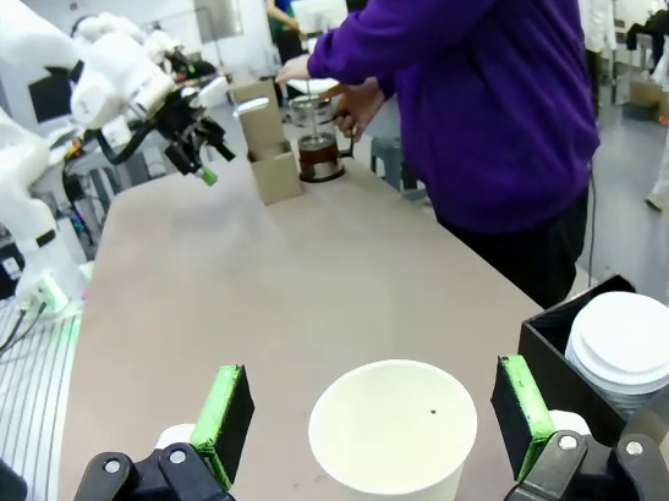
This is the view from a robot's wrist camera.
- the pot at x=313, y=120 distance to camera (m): 0.866
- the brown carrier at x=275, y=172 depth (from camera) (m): 0.851
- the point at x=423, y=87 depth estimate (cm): 64.9
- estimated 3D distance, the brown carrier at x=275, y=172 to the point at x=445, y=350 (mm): 518
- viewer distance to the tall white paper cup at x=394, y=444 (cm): 24.8
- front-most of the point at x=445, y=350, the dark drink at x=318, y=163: point at x=445, y=350
